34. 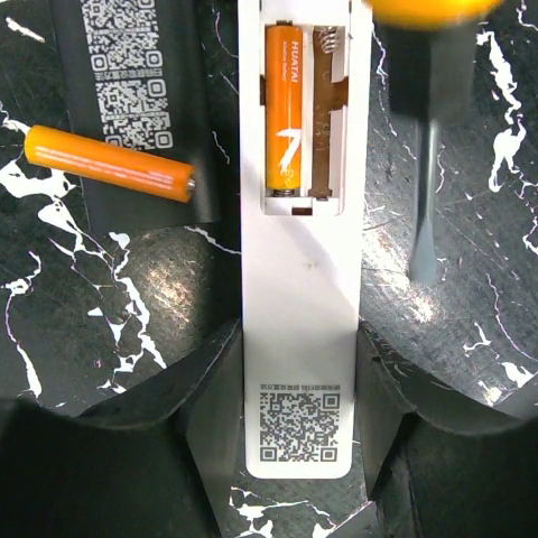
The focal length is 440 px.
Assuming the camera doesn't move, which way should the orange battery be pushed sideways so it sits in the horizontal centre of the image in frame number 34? right
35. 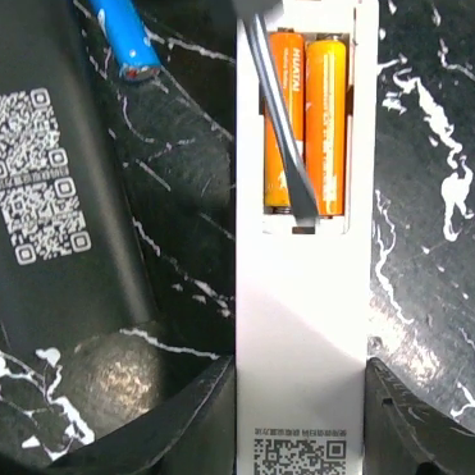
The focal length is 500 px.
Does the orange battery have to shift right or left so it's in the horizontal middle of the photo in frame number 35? left
